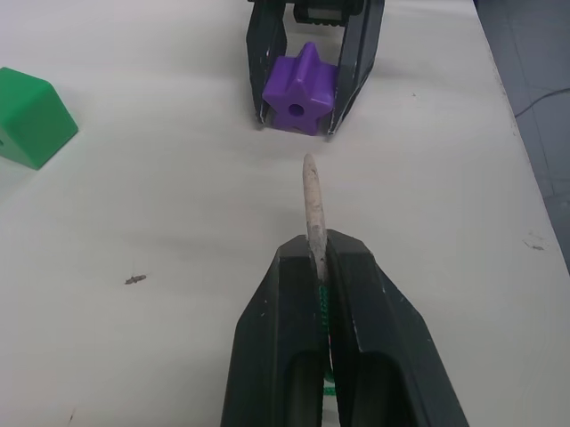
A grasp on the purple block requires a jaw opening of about 3.1 cm.
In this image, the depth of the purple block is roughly 15.2 cm.
